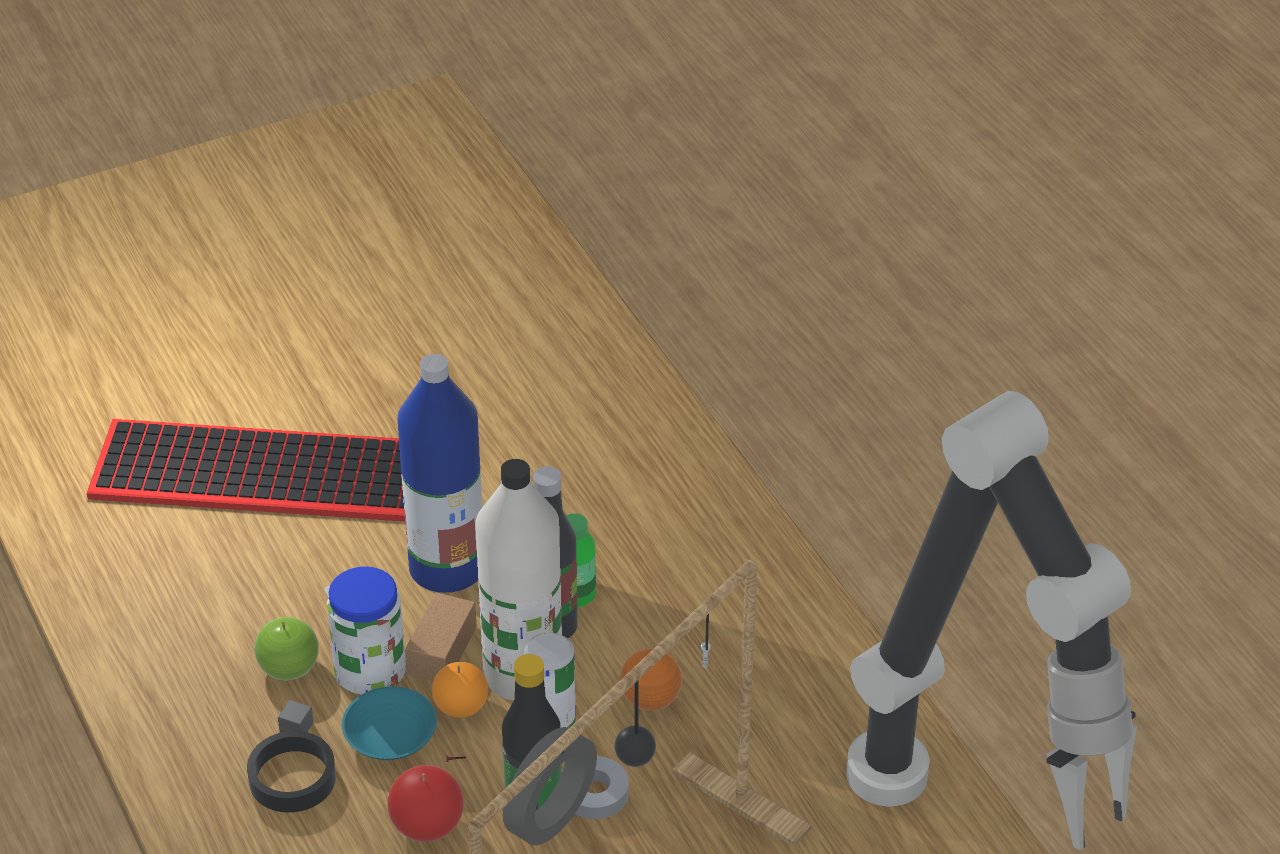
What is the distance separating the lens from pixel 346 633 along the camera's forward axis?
2.941 meters

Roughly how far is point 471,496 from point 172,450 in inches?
17.25

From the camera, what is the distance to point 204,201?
365.1 centimetres

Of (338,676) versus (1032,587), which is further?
(338,676)

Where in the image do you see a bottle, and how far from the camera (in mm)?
[440, 479], 3003 mm

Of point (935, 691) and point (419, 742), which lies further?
point (935, 691)

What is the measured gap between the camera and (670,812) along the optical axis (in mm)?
2892

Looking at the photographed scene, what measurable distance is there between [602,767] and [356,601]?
1.041 ft

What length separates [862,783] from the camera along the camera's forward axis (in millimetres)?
2886

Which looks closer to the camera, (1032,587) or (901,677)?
(1032,587)

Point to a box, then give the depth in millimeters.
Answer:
(440, 635), 3019 millimeters

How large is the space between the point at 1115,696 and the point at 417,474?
84.5 cm

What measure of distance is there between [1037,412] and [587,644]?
0.763 meters

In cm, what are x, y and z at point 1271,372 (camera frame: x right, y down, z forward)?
(105.2, -9.1, 456.7)

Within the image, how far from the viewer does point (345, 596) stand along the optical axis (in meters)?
2.939

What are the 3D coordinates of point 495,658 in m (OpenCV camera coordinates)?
(-0.157, 0.251, 2.972)

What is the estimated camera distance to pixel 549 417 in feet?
10.964

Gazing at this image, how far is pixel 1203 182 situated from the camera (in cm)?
494.4

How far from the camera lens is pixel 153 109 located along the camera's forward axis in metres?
5.096
